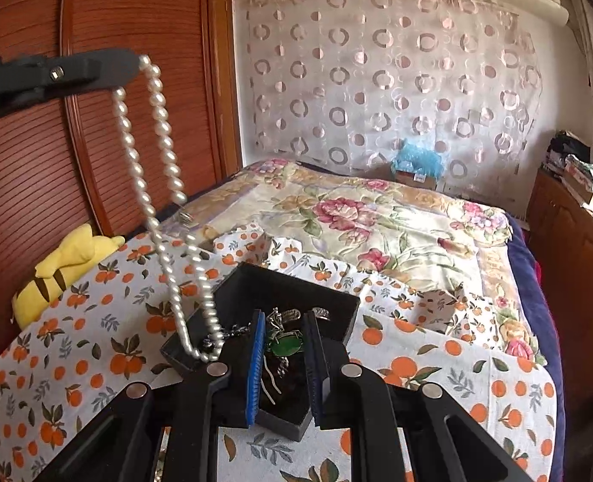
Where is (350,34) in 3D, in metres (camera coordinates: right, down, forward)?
(0.397, -1.462, 1.420)

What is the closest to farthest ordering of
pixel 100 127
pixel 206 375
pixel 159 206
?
pixel 206 375, pixel 100 127, pixel 159 206

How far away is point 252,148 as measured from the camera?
2245mm

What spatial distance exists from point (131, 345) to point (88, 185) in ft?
2.43

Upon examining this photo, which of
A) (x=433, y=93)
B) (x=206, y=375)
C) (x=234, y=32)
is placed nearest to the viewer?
(x=206, y=375)

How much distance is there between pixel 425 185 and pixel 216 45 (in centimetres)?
148.5

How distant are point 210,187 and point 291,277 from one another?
3.549 feet

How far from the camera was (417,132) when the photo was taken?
1.65 meters

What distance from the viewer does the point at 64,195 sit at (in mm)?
618

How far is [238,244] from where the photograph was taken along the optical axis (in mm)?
765

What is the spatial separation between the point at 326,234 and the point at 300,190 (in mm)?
396

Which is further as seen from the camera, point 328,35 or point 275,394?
point 328,35

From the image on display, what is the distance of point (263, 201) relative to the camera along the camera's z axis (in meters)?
1.13

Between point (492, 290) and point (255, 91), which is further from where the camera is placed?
point (255, 91)

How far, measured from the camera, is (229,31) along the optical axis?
1607 millimetres

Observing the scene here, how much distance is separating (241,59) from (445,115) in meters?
1.65

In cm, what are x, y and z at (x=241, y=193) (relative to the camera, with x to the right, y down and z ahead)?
(-23.7, -20.8, 112.3)

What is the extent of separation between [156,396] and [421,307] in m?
0.67

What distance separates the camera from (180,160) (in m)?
1.07

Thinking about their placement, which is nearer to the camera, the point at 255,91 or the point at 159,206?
the point at 159,206

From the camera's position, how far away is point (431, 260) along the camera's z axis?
789mm

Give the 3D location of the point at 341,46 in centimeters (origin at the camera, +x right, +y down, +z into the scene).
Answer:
(34.1, -139.1, 149.6)

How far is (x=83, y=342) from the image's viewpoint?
23.1 cm
